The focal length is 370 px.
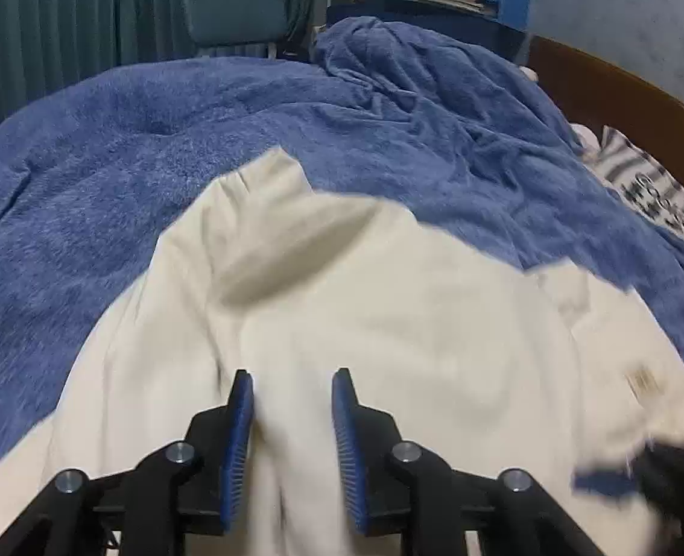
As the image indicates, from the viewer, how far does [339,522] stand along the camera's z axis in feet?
0.300

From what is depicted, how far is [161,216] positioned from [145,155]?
0.140 metres

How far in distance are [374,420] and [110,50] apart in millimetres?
2096

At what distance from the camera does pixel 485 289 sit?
0.618 feet

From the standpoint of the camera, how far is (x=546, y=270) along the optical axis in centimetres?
31.0

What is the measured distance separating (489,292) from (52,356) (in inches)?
11.56

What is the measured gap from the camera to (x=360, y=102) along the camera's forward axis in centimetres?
64.0

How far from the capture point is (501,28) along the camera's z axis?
110.8cm

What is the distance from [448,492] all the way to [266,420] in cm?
6.9

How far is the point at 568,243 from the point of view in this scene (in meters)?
0.435

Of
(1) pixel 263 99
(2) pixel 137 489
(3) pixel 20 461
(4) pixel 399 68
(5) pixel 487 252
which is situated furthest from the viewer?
(4) pixel 399 68

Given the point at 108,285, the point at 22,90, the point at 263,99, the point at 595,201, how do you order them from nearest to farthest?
the point at 108,285 < the point at 595,201 < the point at 263,99 < the point at 22,90

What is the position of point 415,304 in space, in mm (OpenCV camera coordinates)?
(34, 12, 167)

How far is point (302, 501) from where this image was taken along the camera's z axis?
0.099 meters

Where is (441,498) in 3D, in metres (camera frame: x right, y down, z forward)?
(0.022, 0.044, 0.065)

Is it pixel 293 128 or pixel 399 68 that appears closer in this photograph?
pixel 293 128

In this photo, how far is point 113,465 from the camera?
0.101m

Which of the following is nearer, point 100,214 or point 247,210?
point 247,210

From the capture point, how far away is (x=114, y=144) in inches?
16.79

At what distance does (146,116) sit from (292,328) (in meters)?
0.509

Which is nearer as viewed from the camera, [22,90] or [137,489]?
[137,489]

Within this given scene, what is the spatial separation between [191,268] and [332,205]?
0.244 ft

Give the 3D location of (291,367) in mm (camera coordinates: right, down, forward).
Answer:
(-18, 32, 129)
